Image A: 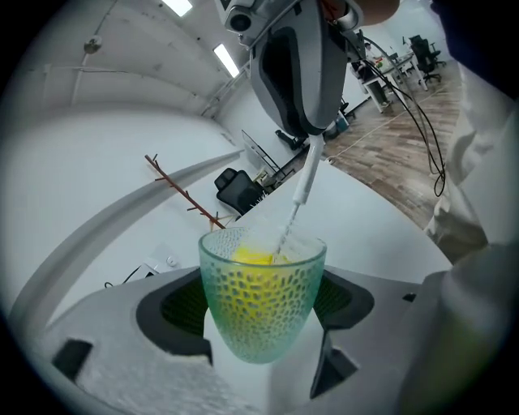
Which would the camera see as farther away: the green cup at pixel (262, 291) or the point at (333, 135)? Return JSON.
{"answer": "point at (333, 135)"}
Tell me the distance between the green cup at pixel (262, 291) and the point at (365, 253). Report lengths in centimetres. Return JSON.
{"answer_cm": 17.2}
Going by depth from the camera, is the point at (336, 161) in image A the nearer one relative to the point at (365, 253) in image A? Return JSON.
{"answer": false}
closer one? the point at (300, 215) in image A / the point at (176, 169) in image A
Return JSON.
{"answer": "point at (300, 215) in image A"}
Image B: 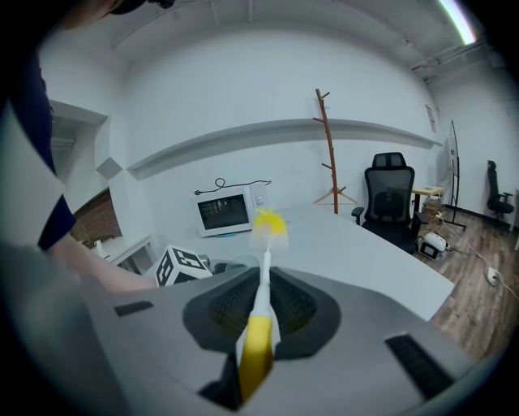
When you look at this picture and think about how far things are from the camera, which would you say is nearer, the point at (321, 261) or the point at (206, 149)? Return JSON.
{"answer": "point at (321, 261)"}
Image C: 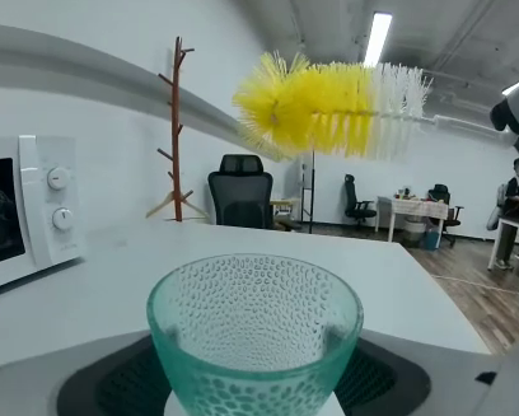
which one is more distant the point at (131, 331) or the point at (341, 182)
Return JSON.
{"answer": "point at (341, 182)"}
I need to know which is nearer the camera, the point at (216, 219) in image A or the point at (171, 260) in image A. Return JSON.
{"answer": "point at (171, 260) in image A"}
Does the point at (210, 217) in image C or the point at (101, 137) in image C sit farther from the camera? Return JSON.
{"answer": "point at (210, 217) in image C"}
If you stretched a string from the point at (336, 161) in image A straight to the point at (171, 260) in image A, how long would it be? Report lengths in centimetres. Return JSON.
{"answer_cm": 236.6}
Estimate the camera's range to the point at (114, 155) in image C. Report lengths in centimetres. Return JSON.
{"answer_cm": 77.0}
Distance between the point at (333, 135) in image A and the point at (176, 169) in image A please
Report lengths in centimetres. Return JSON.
{"answer_cm": 336.9}
